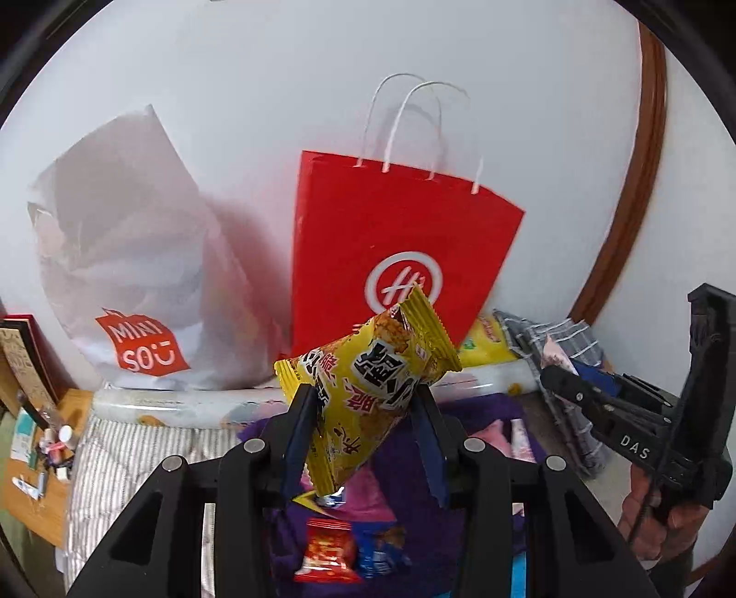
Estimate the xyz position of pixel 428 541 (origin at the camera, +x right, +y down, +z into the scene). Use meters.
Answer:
(0.065, 0.220, 0.213)

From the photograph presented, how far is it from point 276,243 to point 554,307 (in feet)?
2.06

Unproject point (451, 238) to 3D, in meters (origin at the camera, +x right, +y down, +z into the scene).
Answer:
(0.089, -0.082, 0.269)

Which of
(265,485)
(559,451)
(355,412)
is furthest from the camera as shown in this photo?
(559,451)

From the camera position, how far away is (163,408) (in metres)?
0.24

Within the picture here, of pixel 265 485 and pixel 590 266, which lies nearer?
pixel 265 485

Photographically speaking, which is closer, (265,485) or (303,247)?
(265,485)

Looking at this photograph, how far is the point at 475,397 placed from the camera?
349 millimetres

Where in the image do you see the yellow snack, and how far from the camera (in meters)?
(368, 391), 0.106 meters

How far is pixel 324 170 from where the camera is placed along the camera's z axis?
0.21 meters

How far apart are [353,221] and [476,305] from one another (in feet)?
0.62

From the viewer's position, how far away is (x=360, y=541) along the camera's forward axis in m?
0.19

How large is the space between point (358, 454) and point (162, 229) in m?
0.20

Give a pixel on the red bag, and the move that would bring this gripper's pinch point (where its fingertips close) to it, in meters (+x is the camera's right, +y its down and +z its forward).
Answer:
[400, 248], offset (0.037, -0.104, 0.138)

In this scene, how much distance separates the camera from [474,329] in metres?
0.45

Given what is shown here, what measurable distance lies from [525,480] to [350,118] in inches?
13.71

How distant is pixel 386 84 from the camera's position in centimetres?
24.4

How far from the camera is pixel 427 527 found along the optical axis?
225 millimetres

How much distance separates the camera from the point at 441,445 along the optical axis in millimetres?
76
